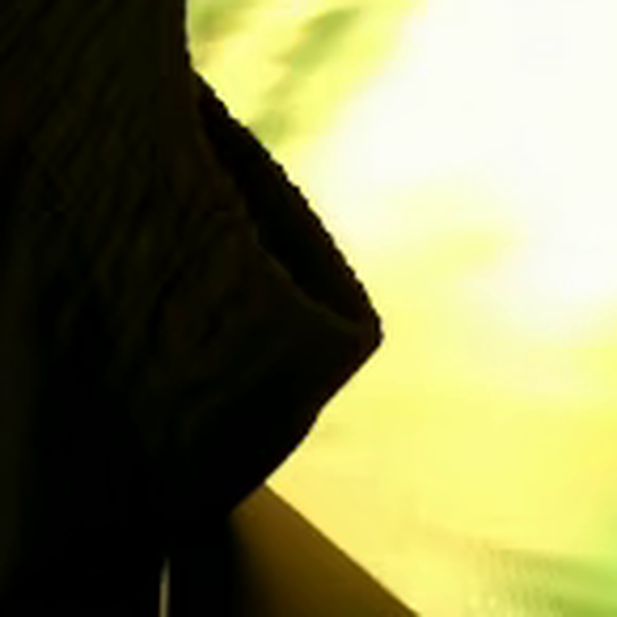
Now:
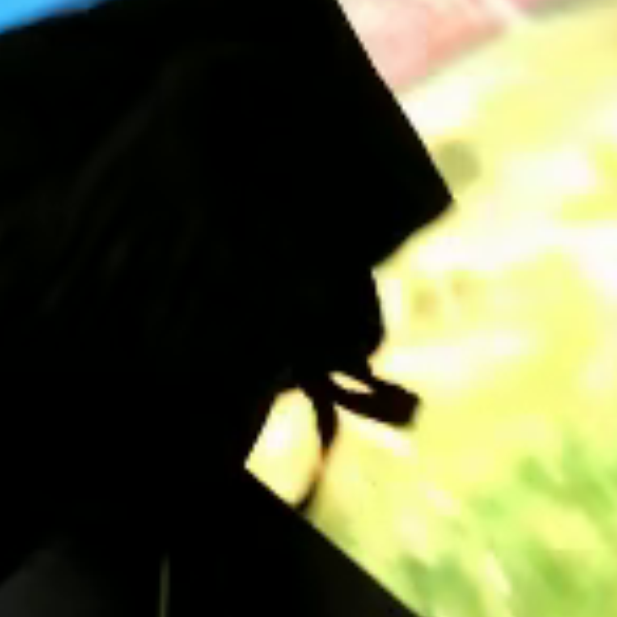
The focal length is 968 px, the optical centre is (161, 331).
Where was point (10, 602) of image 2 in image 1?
on the gripper
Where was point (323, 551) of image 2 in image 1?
on the gripper
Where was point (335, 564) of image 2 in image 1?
on the gripper
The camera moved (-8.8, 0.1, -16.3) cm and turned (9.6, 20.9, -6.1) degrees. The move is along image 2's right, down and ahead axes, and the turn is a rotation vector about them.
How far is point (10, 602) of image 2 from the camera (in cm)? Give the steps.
Match in image 1: it moves with the camera, so can't triangulate
Depth: about 10.8 cm
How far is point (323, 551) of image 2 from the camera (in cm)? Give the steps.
Match in image 1: it moves with the camera, so can't triangulate
Depth: about 12.3 cm
